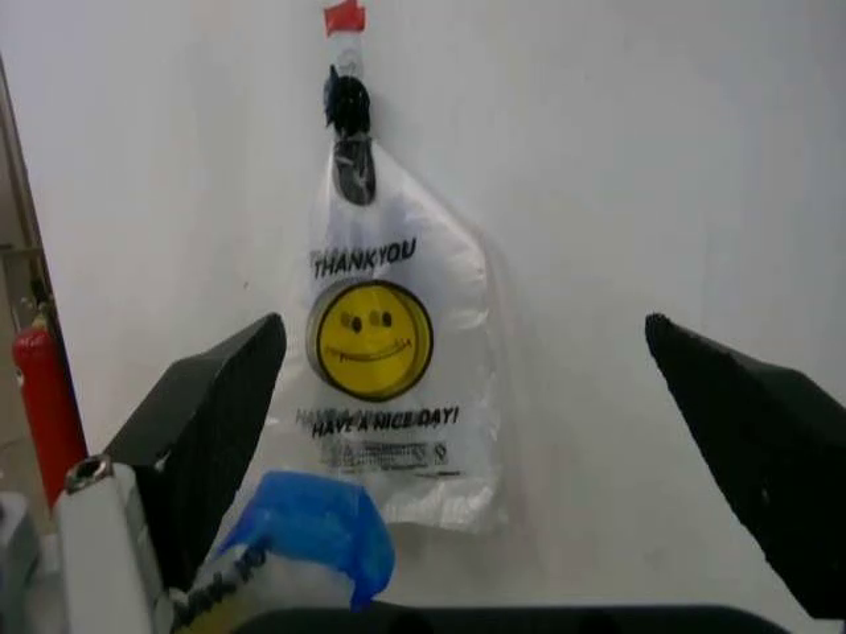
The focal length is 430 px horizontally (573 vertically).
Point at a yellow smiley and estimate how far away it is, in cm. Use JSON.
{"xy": [372, 326], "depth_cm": 55.4}
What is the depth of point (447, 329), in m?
0.53
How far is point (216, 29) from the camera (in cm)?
63.3
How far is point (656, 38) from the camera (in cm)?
42.8
